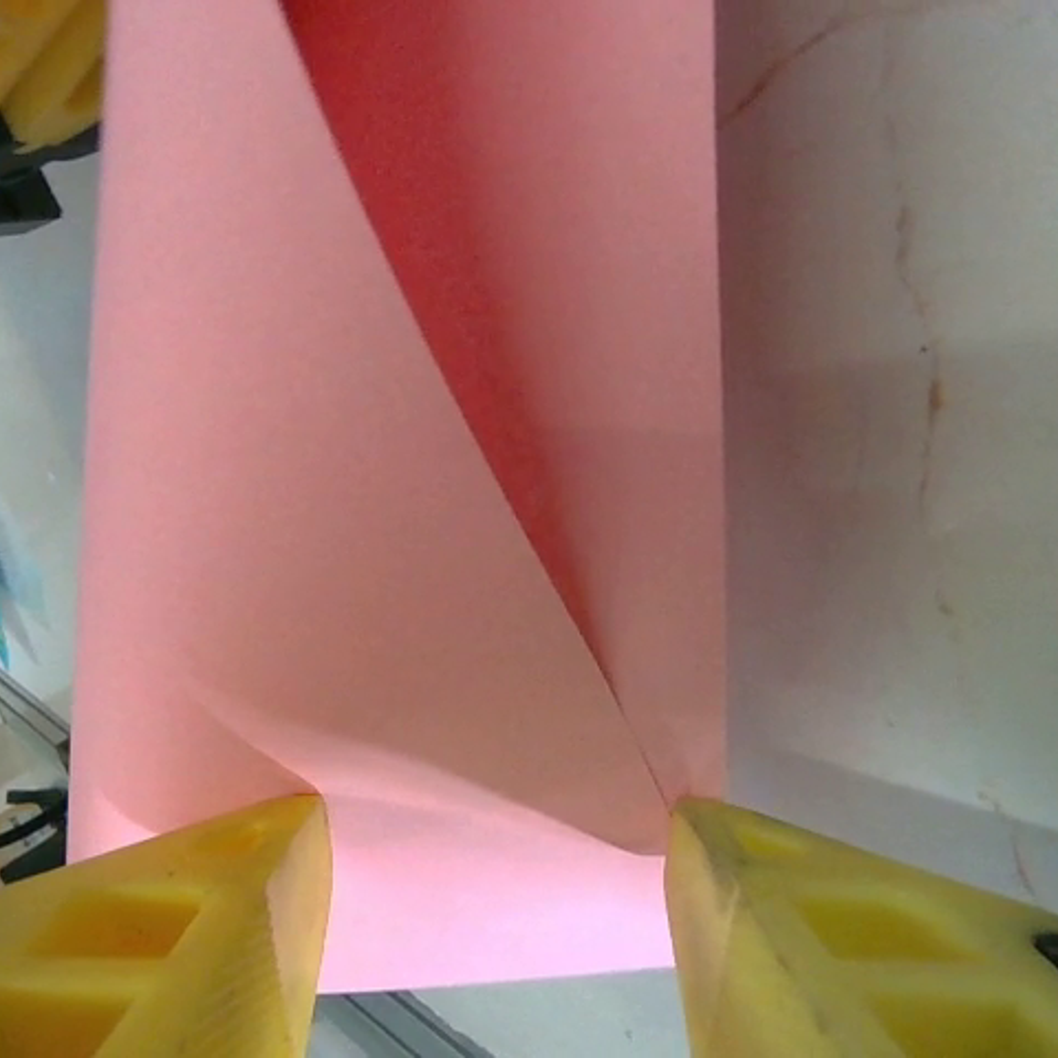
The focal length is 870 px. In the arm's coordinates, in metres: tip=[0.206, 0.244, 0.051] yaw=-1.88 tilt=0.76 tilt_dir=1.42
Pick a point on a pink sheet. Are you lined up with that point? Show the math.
Pink sheet: pixel (406, 545)
Where the gripper would land if lowered straight down: (517, 823)
Error right in the picture ≈ -0.015 m
Error up in the picture ≈ 0.030 m
Picture right, in the arm's axes = (cos(yaw), sin(yaw)) = (cos(-1.88), sin(-1.88)) = (-0.304, -0.953)
Picture up, in the arm's axes = (-sin(yaw), cos(yaw)) = (0.953, -0.304)
Move = error right × picture right + error up × picture up = -0.015 × (-0.304, -0.953) + 0.030 × (0.953, -0.304) = (0.033, 0.005) m
Goal = tip + move = (0.206, 0.244) + (0.033, 0.005) = (0.239, 0.249) m
Length of the move = √(0.033² + 0.005²) = 0.033 m
Lined up (within 0.02 m)? 0.033 ≥ 0.02, so no
